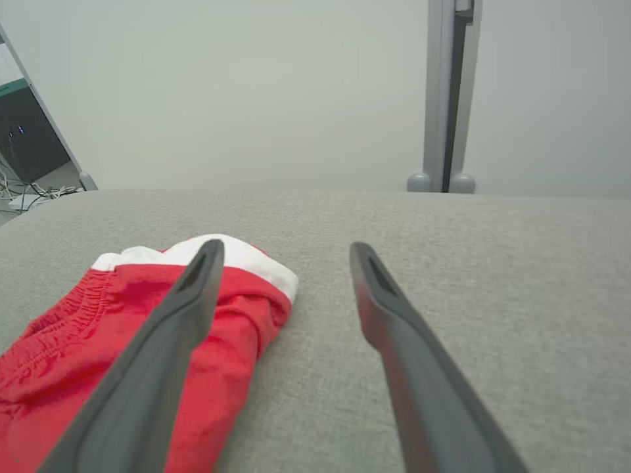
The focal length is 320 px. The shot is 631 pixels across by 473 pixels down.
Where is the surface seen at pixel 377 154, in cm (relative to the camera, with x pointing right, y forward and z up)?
(11.1, 58.9, 14.9)

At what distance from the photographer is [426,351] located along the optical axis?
7.0 centimetres

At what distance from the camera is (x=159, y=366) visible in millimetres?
64

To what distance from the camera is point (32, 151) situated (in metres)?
1.460

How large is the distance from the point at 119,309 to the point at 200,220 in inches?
6.42

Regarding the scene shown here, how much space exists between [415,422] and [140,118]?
0.855 meters

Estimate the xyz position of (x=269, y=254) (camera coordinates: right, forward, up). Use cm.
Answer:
(-3.7, 25.4, -1.4)

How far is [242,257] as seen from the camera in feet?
0.582

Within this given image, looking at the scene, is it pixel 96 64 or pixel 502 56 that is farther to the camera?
pixel 96 64

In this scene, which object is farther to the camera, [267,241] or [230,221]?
[230,221]

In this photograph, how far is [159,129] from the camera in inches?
28.49

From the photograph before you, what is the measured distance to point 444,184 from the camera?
23.24 inches

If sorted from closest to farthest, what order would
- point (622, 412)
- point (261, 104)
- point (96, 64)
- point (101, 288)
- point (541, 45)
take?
1. point (622, 412)
2. point (101, 288)
3. point (541, 45)
4. point (261, 104)
5. point (96, 64)

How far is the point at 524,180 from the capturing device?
537mm

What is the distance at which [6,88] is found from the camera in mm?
1322

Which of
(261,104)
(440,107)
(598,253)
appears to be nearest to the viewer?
(598,253)

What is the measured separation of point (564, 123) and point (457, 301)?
0.437 metres

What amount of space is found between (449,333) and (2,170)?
2.079m

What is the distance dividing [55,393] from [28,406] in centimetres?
1.5

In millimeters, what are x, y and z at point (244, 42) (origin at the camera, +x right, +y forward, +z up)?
(-124, 548, 342)

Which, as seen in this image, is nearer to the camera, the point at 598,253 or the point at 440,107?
the point at 598,253

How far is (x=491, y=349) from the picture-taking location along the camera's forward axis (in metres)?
0.167

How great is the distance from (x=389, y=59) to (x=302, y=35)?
14.7 cm
